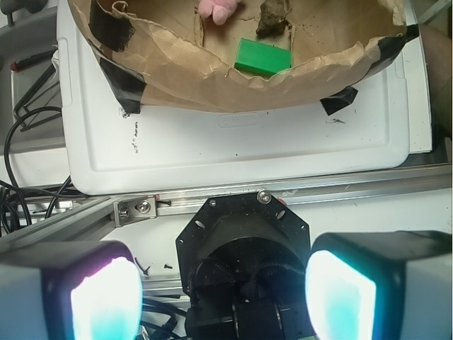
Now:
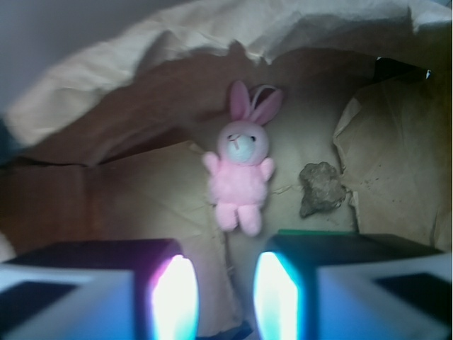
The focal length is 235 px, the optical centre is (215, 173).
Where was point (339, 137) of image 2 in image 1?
out of view
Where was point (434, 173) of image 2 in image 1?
[347, 27]
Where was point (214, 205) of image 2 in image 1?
[202, 5]
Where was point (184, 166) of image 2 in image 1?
out of view
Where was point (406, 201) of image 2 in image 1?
[326, 43]
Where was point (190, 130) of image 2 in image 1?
out of view
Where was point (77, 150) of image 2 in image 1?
out of view
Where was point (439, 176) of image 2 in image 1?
[350, 29]
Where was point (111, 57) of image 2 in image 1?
out of view
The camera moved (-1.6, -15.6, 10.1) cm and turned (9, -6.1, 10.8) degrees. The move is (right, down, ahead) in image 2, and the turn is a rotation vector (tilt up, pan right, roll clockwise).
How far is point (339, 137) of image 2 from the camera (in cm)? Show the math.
In image 1: out of view, so can't triangulate
Depth by eye ≈ 16.9 cm
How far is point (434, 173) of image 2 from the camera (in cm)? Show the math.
In image 1: (347, 27)
Lens distortion: too large to triangulate
Depth by eye ≈ 16.1 cm
